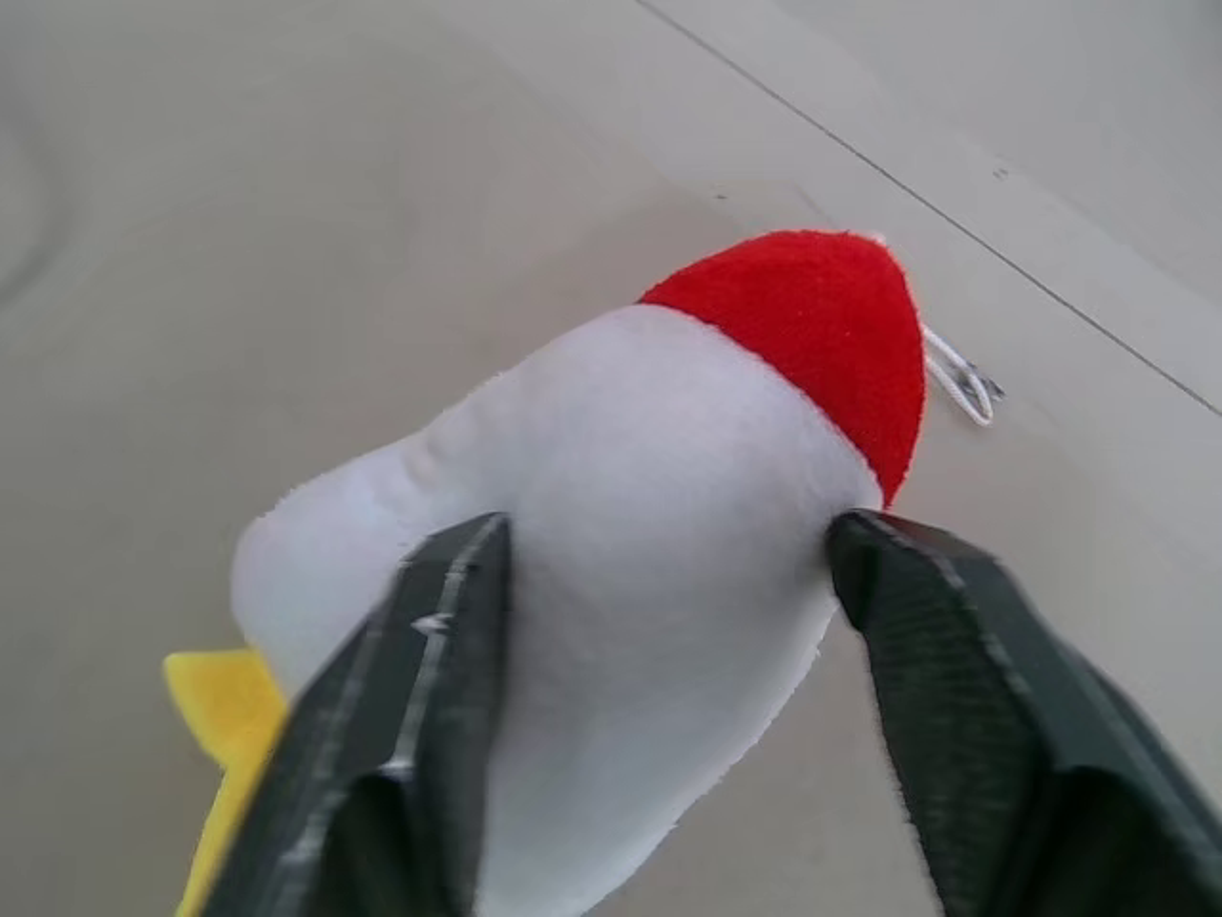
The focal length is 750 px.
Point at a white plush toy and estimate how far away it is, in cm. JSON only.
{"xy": [673, 457], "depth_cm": 9.2}
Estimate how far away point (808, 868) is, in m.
0.10
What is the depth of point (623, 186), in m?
0.17
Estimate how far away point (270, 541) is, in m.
0.11
